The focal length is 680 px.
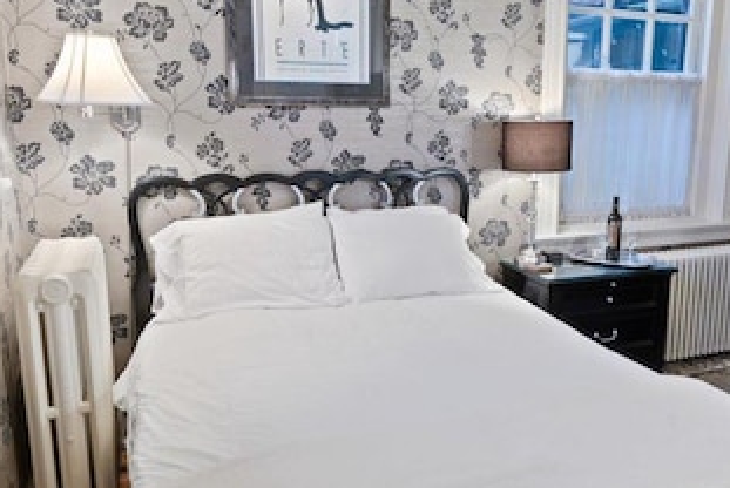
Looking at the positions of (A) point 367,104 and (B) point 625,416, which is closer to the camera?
(B) point 625,416

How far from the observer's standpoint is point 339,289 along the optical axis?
97.0 inches

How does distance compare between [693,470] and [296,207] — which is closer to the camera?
[693,470]

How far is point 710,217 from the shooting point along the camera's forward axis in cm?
361

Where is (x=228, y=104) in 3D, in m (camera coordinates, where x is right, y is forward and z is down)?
(-0.53, 2.74, -0.56)

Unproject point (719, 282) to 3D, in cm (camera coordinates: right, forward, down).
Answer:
(187, 341, 20)

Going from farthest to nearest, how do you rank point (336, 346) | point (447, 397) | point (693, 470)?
1. point (336, 346)
2. point (447, 397)
3. point (693, 470)

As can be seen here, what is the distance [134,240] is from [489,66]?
5.54ft

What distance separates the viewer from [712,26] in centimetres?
342

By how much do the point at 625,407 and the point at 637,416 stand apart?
0.16 feet

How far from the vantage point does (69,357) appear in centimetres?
208

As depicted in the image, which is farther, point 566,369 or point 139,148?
point 139,148

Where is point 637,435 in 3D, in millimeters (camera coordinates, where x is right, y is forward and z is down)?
(595, 1429, 414)

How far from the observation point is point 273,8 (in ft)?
8.85

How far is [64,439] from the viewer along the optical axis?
2137 mm

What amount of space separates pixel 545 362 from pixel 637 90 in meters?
2.13

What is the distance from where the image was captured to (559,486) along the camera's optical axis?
4.11 feet

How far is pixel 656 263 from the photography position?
307cm

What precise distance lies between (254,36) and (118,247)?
98 cm

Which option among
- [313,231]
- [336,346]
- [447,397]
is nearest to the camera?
[447,397]

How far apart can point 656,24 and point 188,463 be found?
10.3ft

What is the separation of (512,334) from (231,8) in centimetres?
165

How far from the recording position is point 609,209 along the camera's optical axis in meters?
3.49
